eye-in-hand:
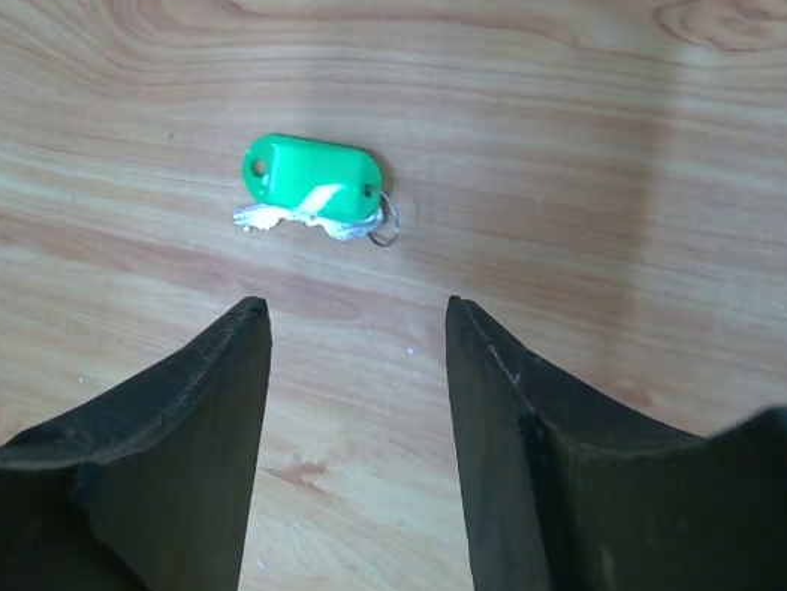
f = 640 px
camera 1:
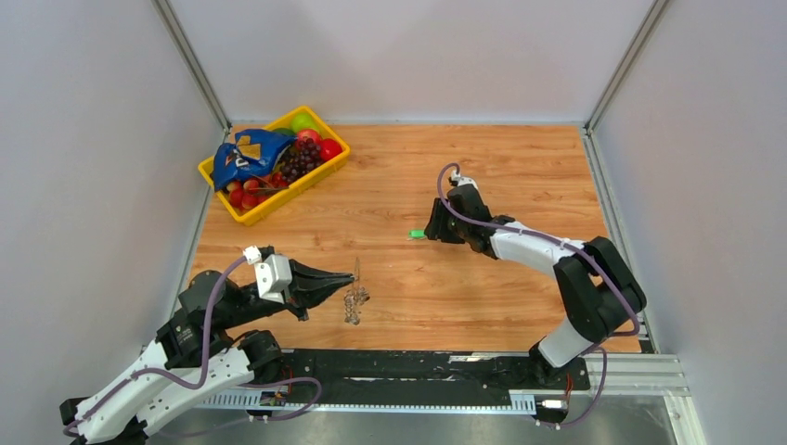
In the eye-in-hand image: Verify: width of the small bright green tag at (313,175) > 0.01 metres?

yes

